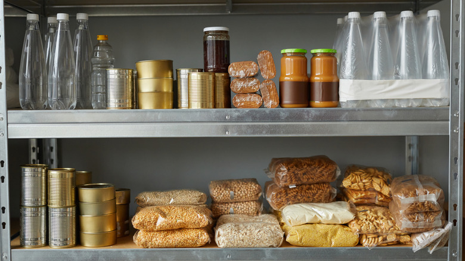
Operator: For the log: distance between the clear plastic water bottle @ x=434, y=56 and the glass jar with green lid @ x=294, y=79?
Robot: 1.3 feet
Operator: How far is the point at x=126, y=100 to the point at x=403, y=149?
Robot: 3.1 feet
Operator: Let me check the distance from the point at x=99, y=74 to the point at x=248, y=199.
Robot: 1.9 feet
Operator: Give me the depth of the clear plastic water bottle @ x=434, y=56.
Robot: 6.1 feet
